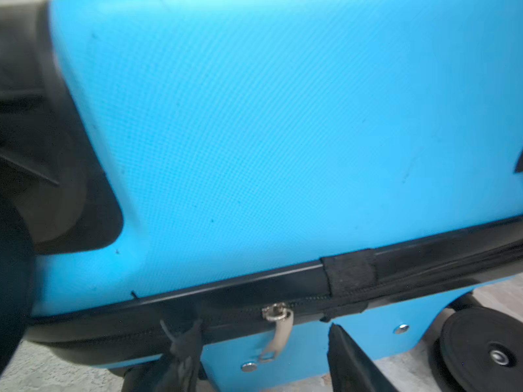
Q1. How far is it, along the gripper's heading, from the fingertips to the black wheel located at [489, 354]?
A. 2.4 centimetres
B. 1.2 centimetres
A1. A.

Q2. How far to the left or right of where the gripper is pointing is the black wheel located at [489, 354]?
A. right by 14.7 centimetres
B. left by 14.7 centimetres
A2. A.

Q3. wrist camera: gripper needs up or down to point at the black wheel located at [489, 354]?
A. down
B. up
A3. A.

